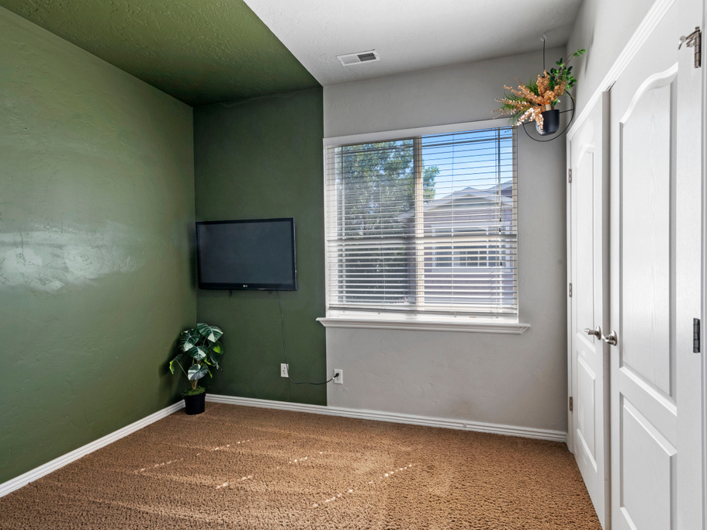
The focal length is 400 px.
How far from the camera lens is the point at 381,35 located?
2499mm

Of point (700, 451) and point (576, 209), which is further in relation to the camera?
point (576, 209)

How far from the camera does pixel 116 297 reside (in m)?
2.92

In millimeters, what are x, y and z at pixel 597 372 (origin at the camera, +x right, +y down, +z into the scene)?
(1140, 499, 1808)

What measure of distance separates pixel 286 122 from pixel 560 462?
125 inches

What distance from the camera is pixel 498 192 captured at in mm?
2784

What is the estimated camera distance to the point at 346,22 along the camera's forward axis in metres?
2.37

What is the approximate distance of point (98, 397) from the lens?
9.11ft

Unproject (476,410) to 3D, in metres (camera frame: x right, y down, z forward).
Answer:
(0.90, 1.06, 2.84)

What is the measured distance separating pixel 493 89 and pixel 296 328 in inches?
93.7

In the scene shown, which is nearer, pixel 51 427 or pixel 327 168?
pixel 51 427

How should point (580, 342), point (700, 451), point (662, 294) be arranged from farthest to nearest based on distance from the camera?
point (580, 342), point (662, 294), point (700, 451)

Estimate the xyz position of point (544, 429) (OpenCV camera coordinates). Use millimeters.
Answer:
(1316, 1132, 2685)

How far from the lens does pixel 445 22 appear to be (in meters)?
2.36

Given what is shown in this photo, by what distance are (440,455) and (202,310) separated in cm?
237

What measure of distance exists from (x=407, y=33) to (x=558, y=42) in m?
1.00

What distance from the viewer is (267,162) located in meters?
3.42

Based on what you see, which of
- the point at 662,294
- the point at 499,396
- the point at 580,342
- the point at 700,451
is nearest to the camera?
the point at 700,451

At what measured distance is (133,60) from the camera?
2831 millimetres

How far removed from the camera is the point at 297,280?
3328mm

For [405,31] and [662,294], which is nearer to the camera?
[662,294]

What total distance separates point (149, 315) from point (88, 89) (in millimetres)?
1643

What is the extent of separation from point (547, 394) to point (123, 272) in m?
3.14
